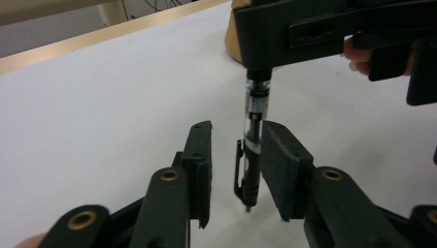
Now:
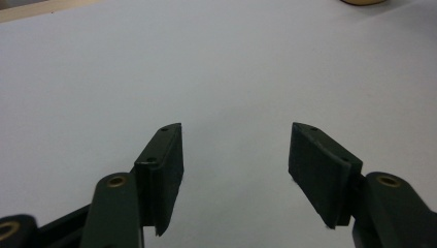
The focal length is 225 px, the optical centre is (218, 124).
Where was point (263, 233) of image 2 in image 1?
out of view
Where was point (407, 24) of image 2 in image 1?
[297, 82]
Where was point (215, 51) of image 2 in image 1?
[79, 149]
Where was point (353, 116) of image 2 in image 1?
[224, 226]
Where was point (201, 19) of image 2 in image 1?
[74, 103]
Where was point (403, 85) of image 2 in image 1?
hidden
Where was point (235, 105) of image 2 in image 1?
hidden
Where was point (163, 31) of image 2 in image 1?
[20, 128]
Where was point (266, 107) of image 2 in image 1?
hidden
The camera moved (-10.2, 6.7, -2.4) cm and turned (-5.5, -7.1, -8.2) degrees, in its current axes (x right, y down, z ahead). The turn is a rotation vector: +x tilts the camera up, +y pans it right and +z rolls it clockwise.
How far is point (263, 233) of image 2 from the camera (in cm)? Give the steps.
Match in image 1: out of view, so can't triangulate
Depth ≈ 13.7 cm
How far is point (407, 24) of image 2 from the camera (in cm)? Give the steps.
Match in image 1: (297, 82)
Lens distortion: small
Corrected for the turn = (297, 82) rotated by (5.5, 7.1, 8.2) degrees = (339, 71)
Shift in x = 339 − 407 = -68 px
Pixels from centre = 339 − 218 = 121 px
Depth = (focal length × move right − pixels from centre × move ahead) / shift = (225 × (-10.2) − 121 × (-2.4)) / (-68) = (-2295 − (-290.4)) / (-68) = -2004.6 / (-68) = 29.5 cm
